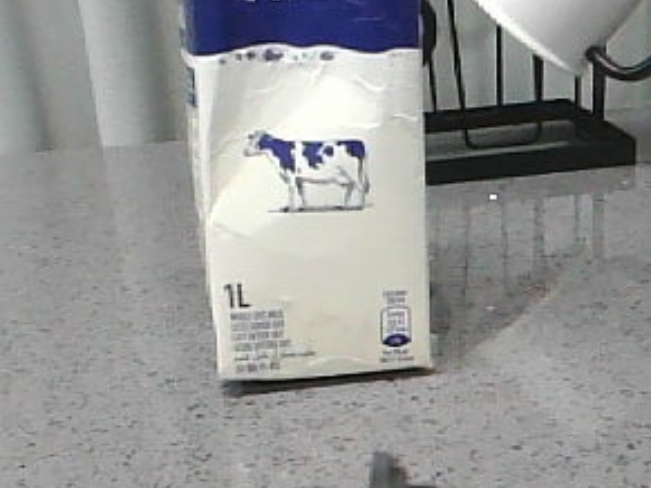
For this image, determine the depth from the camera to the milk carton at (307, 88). 34.2 cm
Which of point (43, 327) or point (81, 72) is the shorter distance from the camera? point (43, 327)
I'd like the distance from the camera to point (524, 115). 71.3 cm
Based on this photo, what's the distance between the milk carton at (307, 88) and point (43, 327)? 17.1 cm
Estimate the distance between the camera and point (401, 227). 35.6 cm
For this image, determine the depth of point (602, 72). 59.1 cm
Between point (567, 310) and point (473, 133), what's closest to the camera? point (567, 310)
